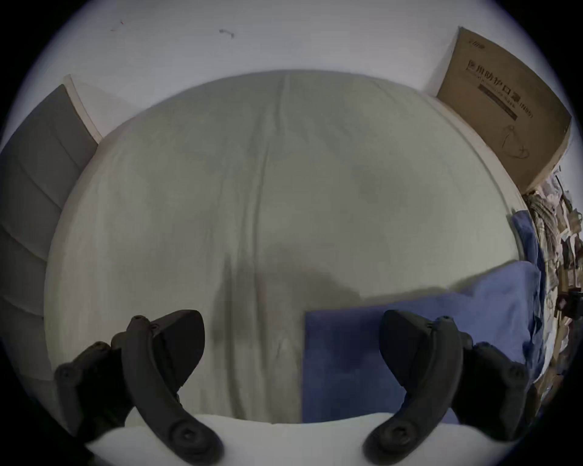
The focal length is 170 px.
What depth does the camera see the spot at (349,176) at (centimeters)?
16.4

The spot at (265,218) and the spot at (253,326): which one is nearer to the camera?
spot at (253,326)

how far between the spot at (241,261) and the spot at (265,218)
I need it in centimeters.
4.1

